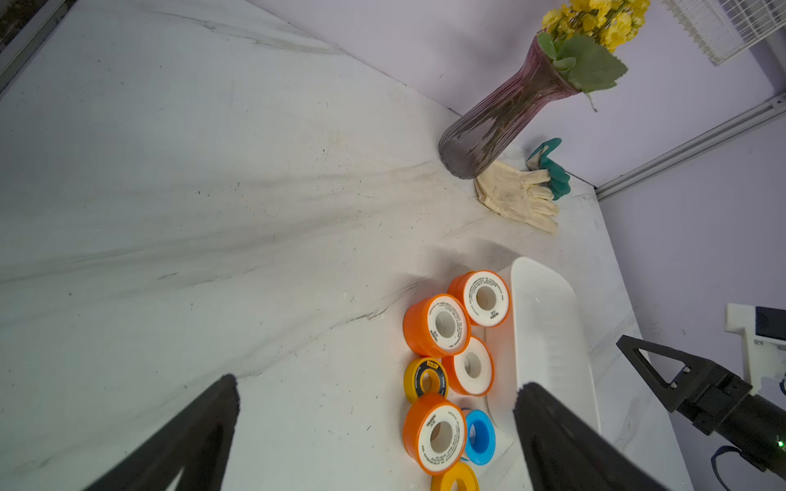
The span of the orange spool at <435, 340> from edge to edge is 8.5 cm.
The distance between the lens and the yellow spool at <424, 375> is 34.2 cm.
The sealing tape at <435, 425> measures 7.1 cm across.
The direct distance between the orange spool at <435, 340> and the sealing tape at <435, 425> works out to 8.3 cm.
